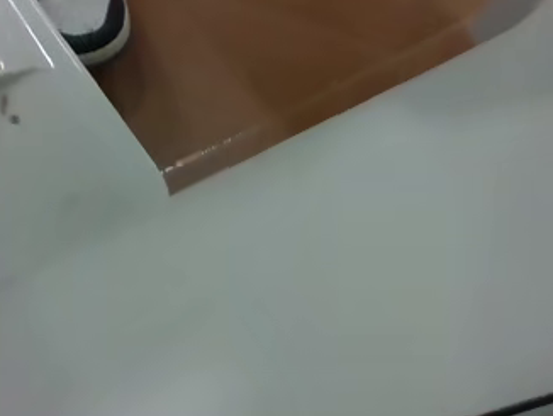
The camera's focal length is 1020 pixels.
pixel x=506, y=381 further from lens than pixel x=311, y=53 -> no
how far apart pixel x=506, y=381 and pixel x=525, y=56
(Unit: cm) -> 8.6 centimeters or so.
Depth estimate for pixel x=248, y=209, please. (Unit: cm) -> It's about 24.3 centimeters away.
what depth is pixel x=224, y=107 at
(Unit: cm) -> It's roughly 100.8 centimeters from the lens.
